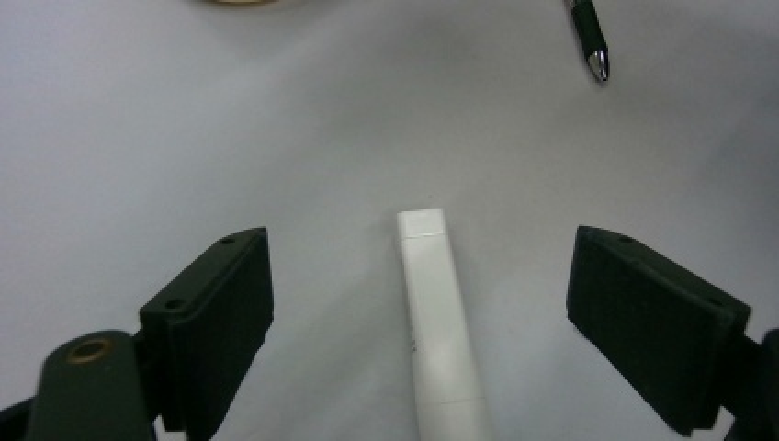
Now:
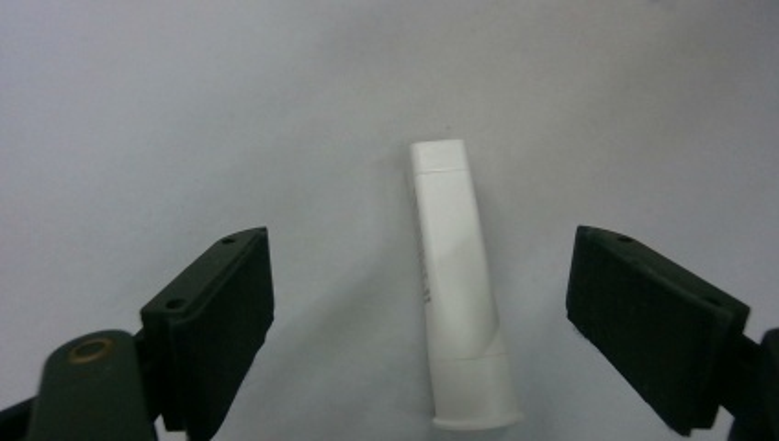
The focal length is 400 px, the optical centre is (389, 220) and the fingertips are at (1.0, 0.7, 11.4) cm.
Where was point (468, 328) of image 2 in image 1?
[450, 374]
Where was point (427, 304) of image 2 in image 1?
[413, 353]
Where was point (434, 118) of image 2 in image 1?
[418, 190]
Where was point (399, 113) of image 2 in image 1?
[387, 185]
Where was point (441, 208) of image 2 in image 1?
[424, 268]
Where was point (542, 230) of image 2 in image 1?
[515, 285]
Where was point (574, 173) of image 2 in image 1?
[541, 234]
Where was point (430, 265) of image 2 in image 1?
[415, 317]
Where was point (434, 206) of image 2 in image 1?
[417, 267]
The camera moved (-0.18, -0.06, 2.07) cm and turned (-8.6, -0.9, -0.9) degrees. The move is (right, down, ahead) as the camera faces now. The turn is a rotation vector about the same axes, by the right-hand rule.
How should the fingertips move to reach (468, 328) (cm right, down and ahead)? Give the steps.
In image 1: (450, 374)
Lens distortion: small
Without the rotation = (450, 374) rotated by (8.6, 0.9, 0.9) degrees = (452, 310)
Parallax in y = 310 − 328 = -18 px
Pixels from centre = 310 − 220 = 90 px
Depth = (focal length × move down − pixels from centre × move ahead) / parallax = (400 × (-0.06) − 90 × 2.07) / (-18) = (-24 − 186.3) / (-18) = -210.3 / (-18) = 11.7 cm
Right of the camera = (x − centre x) × depth / focal length = (468 − 389) × 11.7 / 400 = 2.3 cm
Down from the camera = (y − centre y) × depth / focal length = (328 − 220) × 11.7 / 400 = 3.2 cm
Offset = (right, down, depth) − fingertips = (2.3, 3.2, 11.7) − (1.0, 0.7, 11.4) = (1.3, 2.5, 0.3) cm
Would the fingertips close on that exact spot? no
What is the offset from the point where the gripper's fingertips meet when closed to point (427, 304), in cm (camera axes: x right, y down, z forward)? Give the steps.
In image 1: (413, 353)
Lens distortion: small
Without the rotation = (413, 353) rotated by (8.6, 0.9, 0.9) degrees = (417, 290)
Parallax in y = 290 − 304 = -14 px
Pixels from centre = 290 − 220 = 70 px
Depth = (focal length × move down − pixels from centre × move ahead) / parallax = (400 × (-0.06) − 70 × 2.07) / (-14) = (-24 − 144.9) / (-14) = -168.9 / (-14) = 12.1 cm
Right of the camera = (x − centre x) × depth / focal length = (427 − 389) × 12.1 / 400 = 1.1 cm
Down from the camera = (y − centre y) × depth / focal length = (304 − 220) × 12.1 / 400 = 2.5 cm
Offset = (right, down, depth) − fingertips = (1.1, 2.5, 12.1) − (1.0, 0.7, 11.4) = (0.1, 1.8, 0.7) cm
Would the fingertips close on that exact spot? no
